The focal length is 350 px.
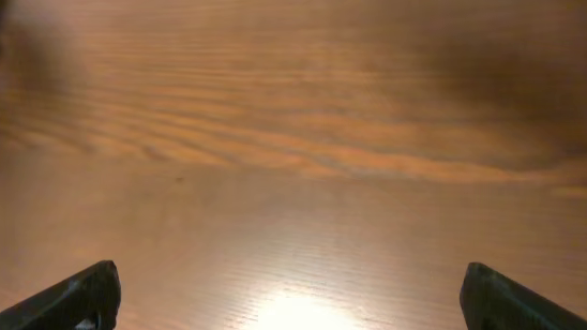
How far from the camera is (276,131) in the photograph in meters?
0.310

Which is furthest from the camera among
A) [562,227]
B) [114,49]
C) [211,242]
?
[114,49]

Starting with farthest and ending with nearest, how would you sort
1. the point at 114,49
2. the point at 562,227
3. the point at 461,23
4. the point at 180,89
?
the point at 114,49
the point at 180,89
the point at 461,23
the point at 562,227

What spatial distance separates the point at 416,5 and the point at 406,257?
20.5 centimetres

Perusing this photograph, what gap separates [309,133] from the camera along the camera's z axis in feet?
0.988

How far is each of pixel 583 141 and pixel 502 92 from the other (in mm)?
62

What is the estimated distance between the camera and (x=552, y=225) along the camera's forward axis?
0.242 meters

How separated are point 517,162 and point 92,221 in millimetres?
391

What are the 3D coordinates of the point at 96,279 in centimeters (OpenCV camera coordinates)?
(-4.9, 2.8, 8.5)

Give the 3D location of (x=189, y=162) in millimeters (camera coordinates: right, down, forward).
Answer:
(-100, -3, 332)

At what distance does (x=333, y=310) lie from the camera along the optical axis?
27.7 centimetres

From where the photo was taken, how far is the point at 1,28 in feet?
1.435

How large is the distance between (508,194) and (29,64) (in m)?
0.524

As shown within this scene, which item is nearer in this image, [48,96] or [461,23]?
[461,23]

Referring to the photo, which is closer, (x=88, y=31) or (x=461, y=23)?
(x=461, y=23)

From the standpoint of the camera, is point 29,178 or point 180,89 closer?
point 180,89

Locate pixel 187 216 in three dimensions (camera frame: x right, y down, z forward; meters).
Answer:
(-0.099, 0.049, 0.325)

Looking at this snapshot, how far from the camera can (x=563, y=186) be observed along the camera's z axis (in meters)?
0.242

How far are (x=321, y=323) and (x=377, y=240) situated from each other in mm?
80

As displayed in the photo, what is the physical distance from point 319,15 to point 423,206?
0.618ft

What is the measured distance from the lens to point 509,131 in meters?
0.257

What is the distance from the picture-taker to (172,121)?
1.126ft

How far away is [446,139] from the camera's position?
268 mm
